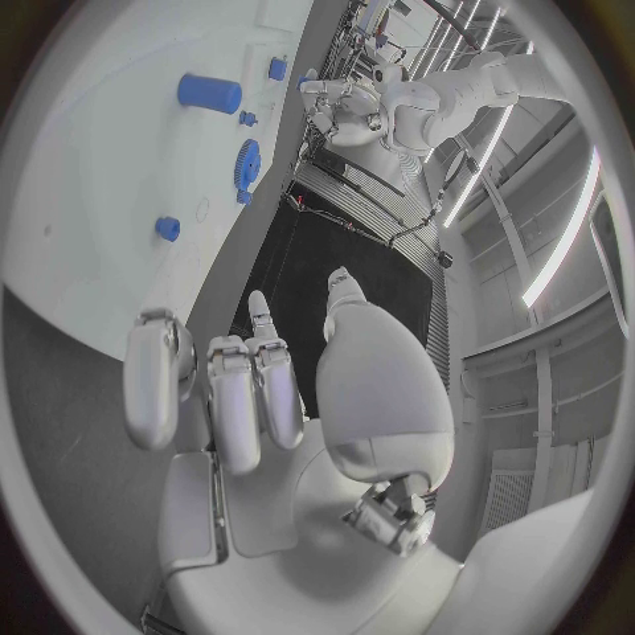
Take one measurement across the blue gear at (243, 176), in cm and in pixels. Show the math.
Physical span ≈ 7.7 cm
Endpoints: (237, 200), (255, 140)
Span in pixels = √((255 - 237)² + (200 - 140)²) = 63 px
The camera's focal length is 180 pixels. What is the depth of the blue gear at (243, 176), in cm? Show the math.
Distance = focal length × physical span / span in pixels = 180 × 7.7 / 63 = 22.0 cm
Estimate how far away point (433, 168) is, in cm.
283.9
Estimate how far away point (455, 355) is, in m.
1.55
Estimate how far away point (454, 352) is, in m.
1.56
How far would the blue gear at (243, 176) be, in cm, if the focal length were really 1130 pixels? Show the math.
Distance = focal length × physical span / span in pixels = 1130 × 7.7 / 63 = 138.1 cm
